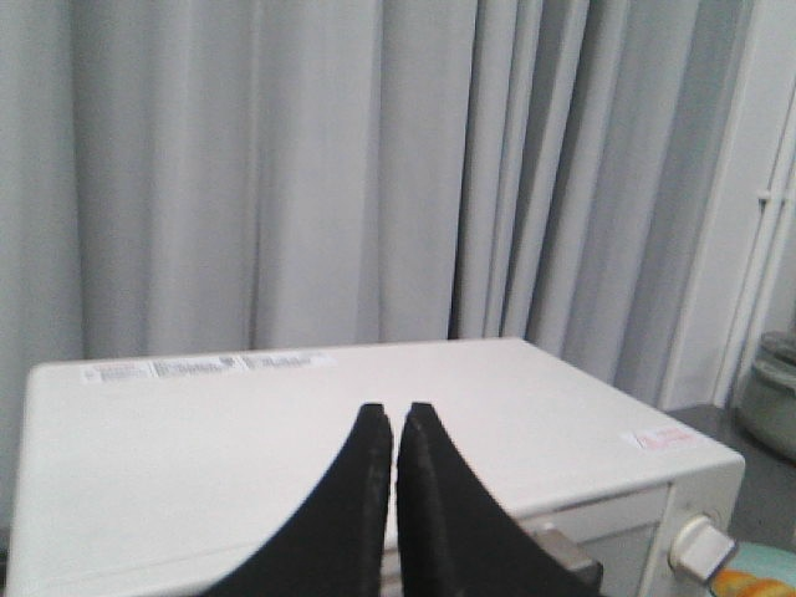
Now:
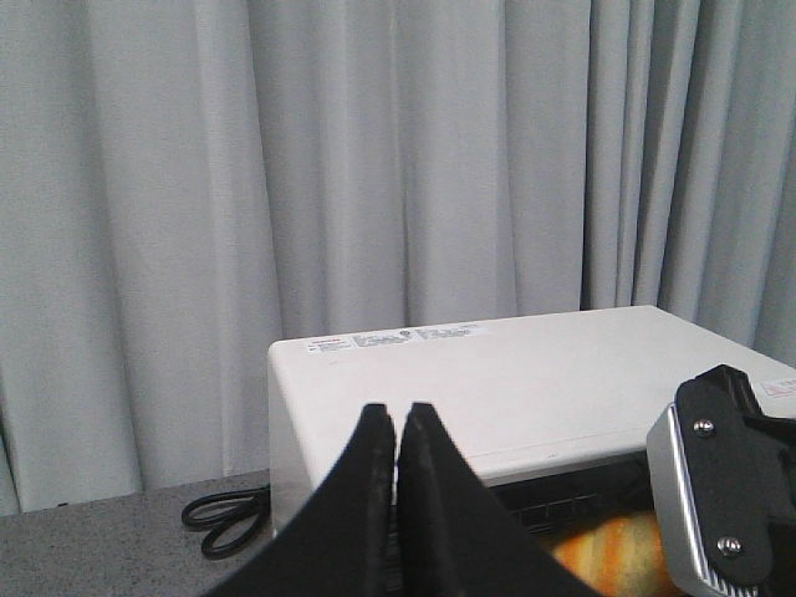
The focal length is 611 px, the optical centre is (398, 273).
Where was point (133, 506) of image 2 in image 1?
out of view
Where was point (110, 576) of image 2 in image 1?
out of view
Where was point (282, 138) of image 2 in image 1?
[99, 115]
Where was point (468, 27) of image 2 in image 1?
[335, 15]
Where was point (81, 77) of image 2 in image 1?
out of view
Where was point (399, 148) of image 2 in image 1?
[251, 144]
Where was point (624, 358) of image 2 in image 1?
[486, 396]
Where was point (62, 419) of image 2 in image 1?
out of view
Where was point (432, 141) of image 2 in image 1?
[289, 139]
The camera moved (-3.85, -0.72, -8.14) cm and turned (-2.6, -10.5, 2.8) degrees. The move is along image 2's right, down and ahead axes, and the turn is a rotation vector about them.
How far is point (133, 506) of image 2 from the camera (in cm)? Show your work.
Same point in image 1: out of view, so can't triangulate
Estimated depth: about 60.2 cm
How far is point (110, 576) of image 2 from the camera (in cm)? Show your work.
Same point in image 1: out of view, so can't triangulate
Estimated depth: about 51.3 cm
